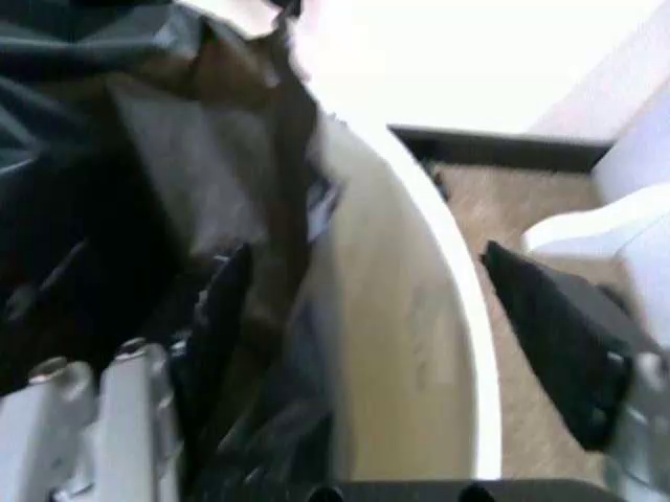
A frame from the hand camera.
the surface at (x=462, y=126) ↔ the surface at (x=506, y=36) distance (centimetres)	12.5
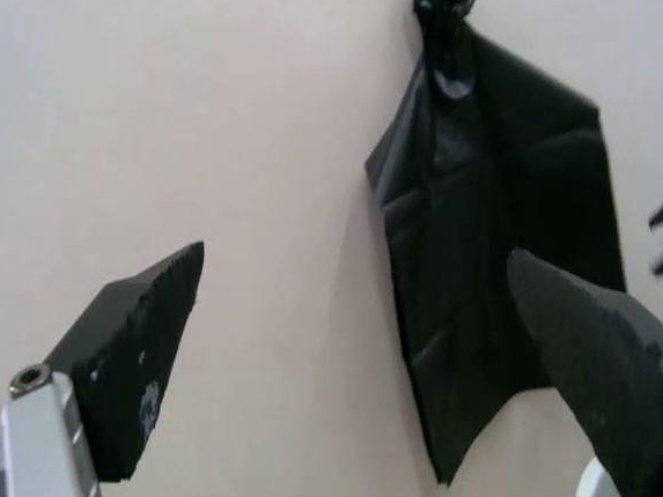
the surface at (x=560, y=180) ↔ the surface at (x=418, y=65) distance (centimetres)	19.5
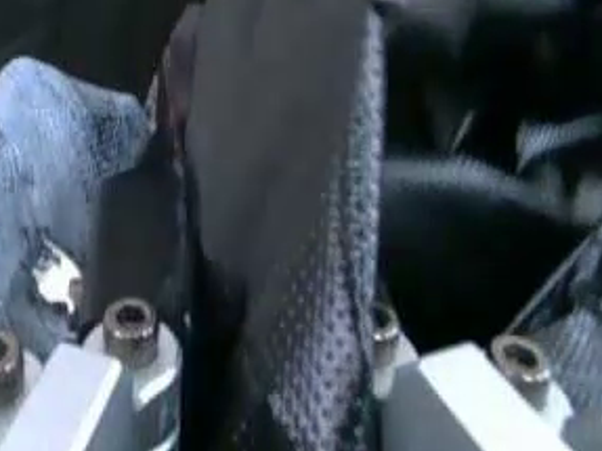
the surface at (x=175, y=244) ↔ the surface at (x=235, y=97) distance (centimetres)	2.2
